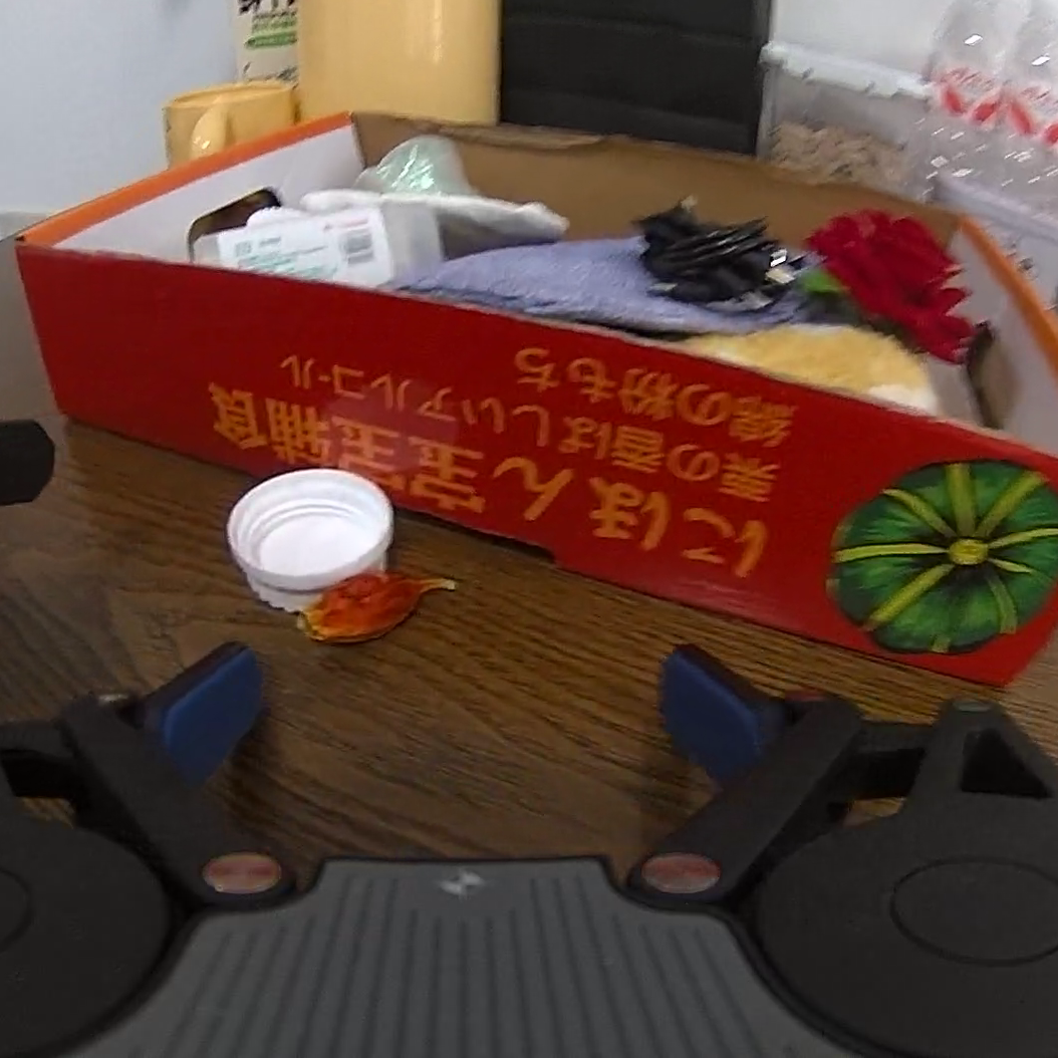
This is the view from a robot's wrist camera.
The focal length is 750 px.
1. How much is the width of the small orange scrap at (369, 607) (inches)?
0.6 inches
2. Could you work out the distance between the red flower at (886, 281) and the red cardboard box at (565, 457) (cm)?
10.6 centimeters
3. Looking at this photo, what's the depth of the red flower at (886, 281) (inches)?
7.0 inches
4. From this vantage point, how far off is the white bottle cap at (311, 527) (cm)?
18.5 centimeters
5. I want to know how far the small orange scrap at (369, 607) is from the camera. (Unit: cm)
17.1 centimeters
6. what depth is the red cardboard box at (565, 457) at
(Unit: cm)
17.0 centimeters
